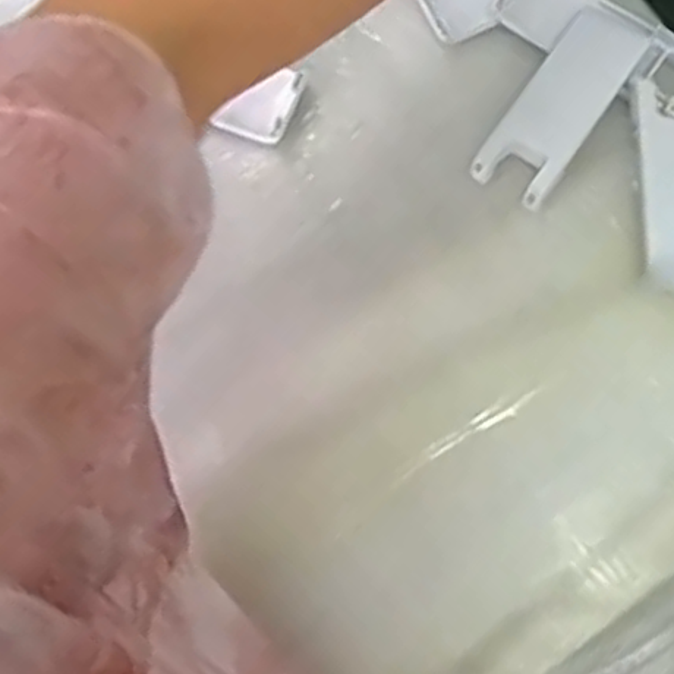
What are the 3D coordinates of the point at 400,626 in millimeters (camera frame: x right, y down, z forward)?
(28, 115, 388)

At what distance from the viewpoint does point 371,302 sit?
42.2 cm

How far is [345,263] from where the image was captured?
0.430 metres

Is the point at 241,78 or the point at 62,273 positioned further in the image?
the point at 241,78

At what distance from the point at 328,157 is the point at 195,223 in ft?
0.503

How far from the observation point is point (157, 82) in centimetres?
28.8

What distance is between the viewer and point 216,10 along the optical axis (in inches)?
12.46

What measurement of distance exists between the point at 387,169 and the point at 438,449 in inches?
5.30

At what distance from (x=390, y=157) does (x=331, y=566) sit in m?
0.186

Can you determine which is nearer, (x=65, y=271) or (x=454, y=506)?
(x=65, y=271)

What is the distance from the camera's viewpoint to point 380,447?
404 mm

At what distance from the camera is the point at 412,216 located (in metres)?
0.432

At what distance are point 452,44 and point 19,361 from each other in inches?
11.36

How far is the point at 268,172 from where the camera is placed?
0.441m

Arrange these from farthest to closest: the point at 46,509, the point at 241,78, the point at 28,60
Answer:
1. the point at 241,78
2. the point at 28,60
3. the point at 46,509

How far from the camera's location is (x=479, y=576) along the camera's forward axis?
0.391 metres

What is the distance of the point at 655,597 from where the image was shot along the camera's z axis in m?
0.379

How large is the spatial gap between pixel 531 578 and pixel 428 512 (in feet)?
0.165

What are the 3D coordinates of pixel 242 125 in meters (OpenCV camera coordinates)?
(-0.043, -0.100, 0.443)

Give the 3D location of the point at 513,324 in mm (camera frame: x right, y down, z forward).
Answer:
(79, -6, 406)

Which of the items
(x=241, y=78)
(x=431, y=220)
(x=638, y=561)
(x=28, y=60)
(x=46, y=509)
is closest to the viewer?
(x=46, y=509)

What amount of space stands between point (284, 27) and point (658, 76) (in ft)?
0.616
